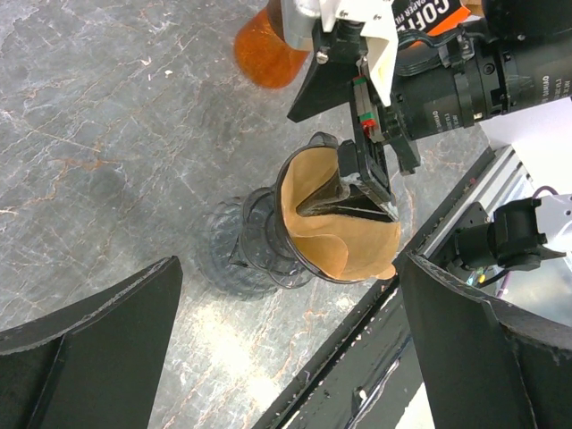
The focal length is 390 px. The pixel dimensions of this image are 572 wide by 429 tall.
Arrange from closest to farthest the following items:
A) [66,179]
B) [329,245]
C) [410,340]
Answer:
1. [329,245]
2. [66,179]
3. [410,340]

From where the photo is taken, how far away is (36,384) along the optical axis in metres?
0.066

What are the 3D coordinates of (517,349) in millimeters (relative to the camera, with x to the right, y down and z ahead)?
(44, 26, 71)

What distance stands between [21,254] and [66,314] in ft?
0.945

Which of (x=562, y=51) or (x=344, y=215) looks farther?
(x=344, y=215)

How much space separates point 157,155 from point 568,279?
810mm

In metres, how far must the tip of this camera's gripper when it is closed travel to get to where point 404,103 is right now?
0.133

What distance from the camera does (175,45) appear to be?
0.445 meters

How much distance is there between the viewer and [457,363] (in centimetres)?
9.8

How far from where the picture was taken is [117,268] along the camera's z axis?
0.357 meters

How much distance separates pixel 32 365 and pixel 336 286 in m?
0.427

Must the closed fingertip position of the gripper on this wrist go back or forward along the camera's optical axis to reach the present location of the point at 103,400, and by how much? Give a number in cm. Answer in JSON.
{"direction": "back", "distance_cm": 6.1}

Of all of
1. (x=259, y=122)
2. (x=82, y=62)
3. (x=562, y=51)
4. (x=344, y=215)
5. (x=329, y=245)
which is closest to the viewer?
(x=562, y=51)

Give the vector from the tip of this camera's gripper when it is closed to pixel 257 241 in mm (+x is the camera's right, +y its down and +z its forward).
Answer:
(-24, 2, 155)

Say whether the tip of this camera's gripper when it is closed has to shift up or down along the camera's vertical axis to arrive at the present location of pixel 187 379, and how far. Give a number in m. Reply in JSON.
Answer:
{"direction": "down", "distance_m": 0.136}

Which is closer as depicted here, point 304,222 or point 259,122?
point 304,222

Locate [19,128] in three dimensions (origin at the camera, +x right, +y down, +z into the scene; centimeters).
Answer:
(-23.7, -7.7, 34.6)

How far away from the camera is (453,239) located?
1.937ft

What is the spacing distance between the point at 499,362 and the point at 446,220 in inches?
22.63

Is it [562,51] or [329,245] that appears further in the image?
[329,245]

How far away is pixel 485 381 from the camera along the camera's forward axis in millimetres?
84

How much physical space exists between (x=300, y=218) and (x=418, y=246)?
35.1cm

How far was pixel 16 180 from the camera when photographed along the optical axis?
335 mm

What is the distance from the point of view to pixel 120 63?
1.335 ft

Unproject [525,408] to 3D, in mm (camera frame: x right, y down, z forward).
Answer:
(44, 36, 69)

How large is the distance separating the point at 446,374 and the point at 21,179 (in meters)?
0.366

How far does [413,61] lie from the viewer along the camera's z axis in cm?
21.9
